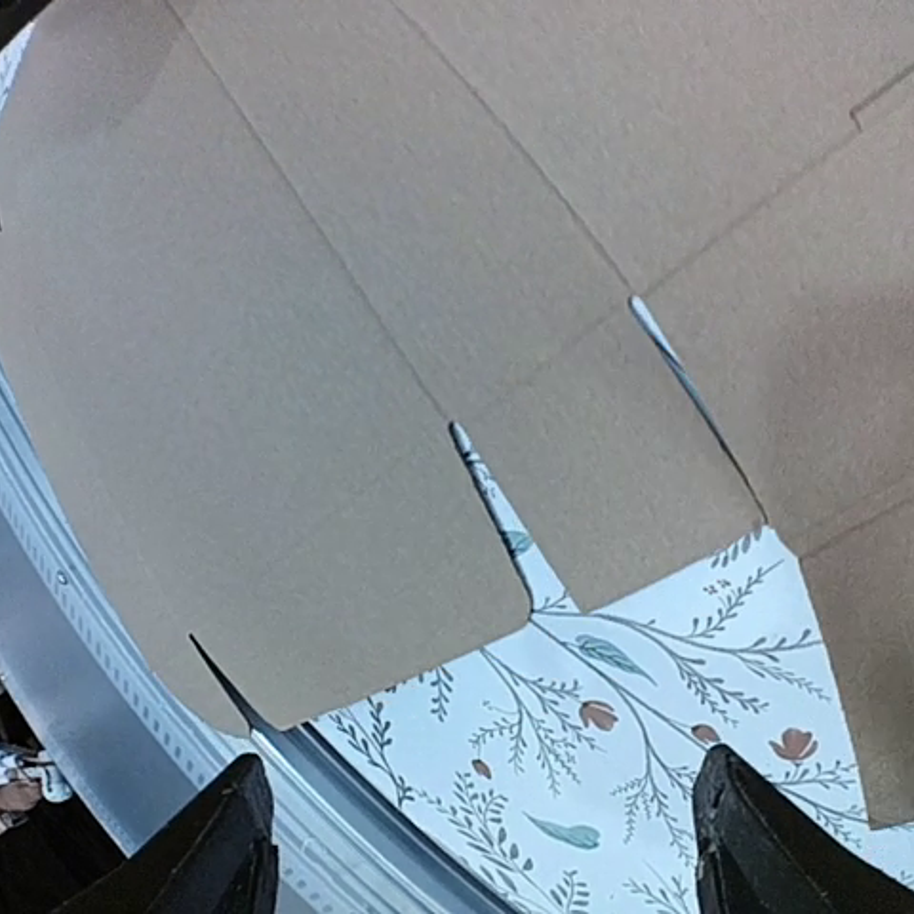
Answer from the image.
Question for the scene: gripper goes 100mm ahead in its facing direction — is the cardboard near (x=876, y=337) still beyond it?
no
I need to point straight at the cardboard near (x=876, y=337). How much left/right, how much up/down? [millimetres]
right: 79mm / up: 61mm
